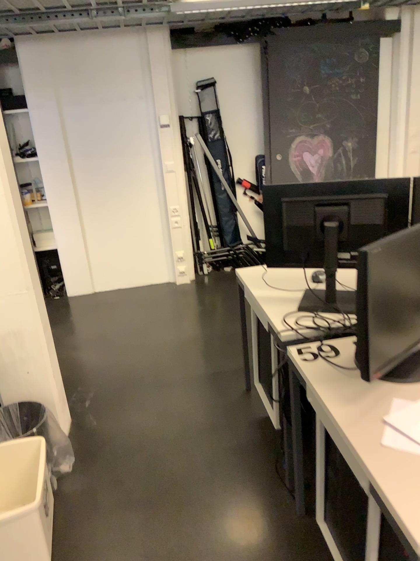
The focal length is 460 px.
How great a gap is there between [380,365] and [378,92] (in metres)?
3.73

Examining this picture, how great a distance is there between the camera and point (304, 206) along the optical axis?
6.04 ft

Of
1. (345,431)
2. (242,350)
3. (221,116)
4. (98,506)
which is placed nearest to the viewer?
(345,431)

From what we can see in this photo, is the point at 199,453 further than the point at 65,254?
No

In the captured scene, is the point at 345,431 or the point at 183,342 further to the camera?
the point at 183,342

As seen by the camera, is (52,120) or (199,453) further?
(52,120)

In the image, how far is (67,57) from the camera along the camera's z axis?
3738mm

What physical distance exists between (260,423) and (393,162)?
3178mm

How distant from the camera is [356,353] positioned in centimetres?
139

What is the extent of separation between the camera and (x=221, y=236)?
15.4 feet

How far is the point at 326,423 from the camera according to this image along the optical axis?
4.21ft

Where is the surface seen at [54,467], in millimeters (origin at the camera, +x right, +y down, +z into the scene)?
(-679, 845, 2041)

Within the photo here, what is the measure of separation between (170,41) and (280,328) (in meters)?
3.05

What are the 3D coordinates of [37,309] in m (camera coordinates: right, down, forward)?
(-0.81, 0.16, 2.18)

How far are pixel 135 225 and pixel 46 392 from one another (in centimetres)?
227

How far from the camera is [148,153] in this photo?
4.06 m

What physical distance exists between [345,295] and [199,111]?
2.85 m

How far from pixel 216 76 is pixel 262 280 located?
2748 millimetres

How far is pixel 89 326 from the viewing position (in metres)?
3.67

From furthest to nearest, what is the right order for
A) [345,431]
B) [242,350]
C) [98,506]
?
[242,350] → [98,506] → [345,431]

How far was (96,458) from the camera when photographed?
2.23 m

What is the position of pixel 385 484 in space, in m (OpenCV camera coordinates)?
(0.38, 0.45, 1.00)

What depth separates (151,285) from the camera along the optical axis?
4449mm
